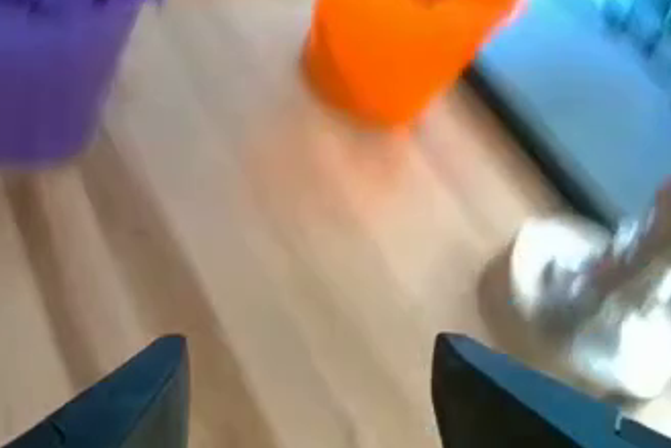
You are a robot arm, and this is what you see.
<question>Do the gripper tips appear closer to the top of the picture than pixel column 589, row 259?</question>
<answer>no</answer>
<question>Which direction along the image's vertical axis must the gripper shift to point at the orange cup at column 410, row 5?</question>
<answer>up</answer>
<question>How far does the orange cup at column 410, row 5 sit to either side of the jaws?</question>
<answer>right: 8.6 cm</answer>
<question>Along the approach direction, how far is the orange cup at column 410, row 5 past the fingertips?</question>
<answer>approx. 36.3 cm</answer>
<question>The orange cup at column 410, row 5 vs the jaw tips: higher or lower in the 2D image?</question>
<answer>higher</answer>
